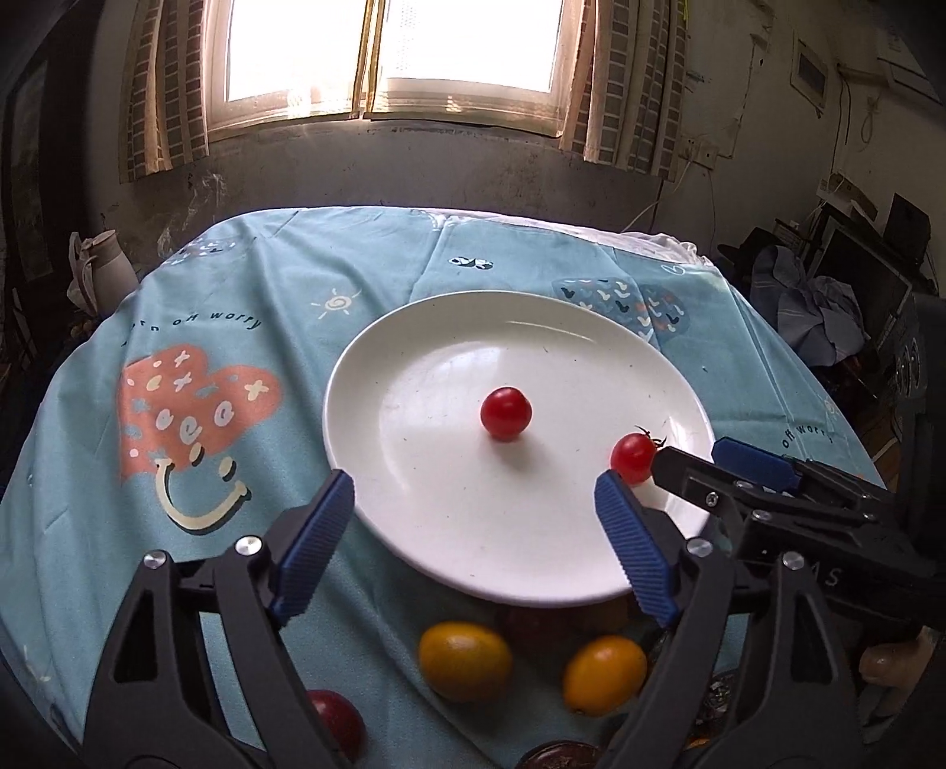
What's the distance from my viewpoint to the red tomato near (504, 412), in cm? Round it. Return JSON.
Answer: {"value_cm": 21}
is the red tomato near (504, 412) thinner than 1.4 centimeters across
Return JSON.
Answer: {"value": false}
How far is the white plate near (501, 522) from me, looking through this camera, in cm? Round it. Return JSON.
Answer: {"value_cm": 19}
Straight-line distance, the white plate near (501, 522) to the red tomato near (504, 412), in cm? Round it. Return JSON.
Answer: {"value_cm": 6}
